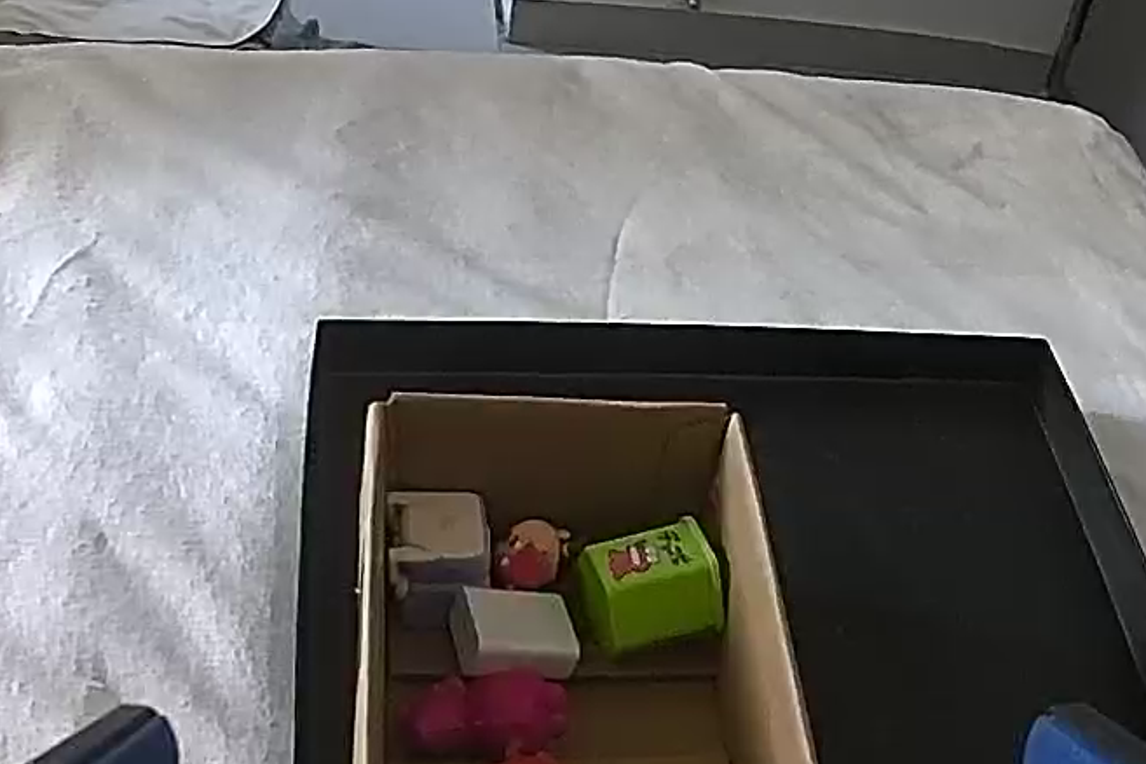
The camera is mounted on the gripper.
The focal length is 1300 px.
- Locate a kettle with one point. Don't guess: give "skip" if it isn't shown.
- skip
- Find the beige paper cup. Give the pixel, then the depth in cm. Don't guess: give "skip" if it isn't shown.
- skip
- Point to a grey block, then give the depth in cm. Don't guess: give "skip" if it isn't shown.
- <515, 630>, 52 centimeters
- At which pixel can you see the black tray, and how far away, in cm? Don't guess: give "skip" if it isn't shown.
- <974, 569>, 64 centimeters
- Test: the green block width greater than 9 centimeters? Don't guess: give "skip" if it isn't shown.
- Nope
